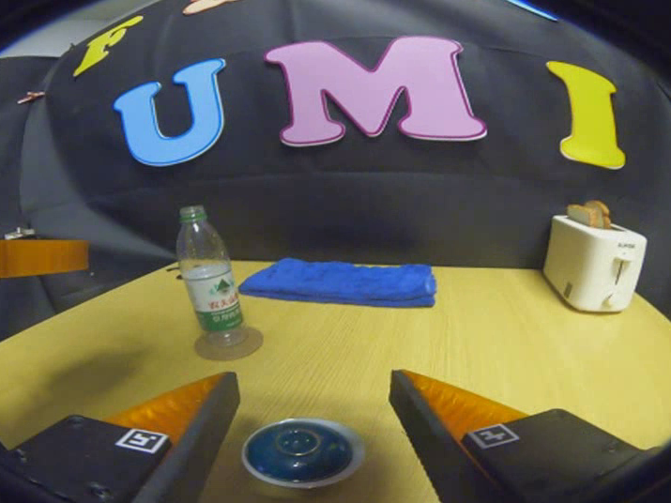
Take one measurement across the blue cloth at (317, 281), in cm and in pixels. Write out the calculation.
True span ≈ 35.8 cm
Endpoints: (247, 278), (436, 287)
Span in pixels = √((436 - 247)² + (287 - 278)²) = 189 px
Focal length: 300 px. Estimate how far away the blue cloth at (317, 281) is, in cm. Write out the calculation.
Depth = focal length · true span / span in pixels = 300 · 35.8 / 189 = 56.8 cm
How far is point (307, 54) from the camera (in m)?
0.441
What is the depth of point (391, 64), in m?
0.421
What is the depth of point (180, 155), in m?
0.576
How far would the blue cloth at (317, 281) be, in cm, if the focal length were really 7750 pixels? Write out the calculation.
Depth = focal length · true span / span in pixels = 7750 · 35.8 / 189 = 1468.0 cm
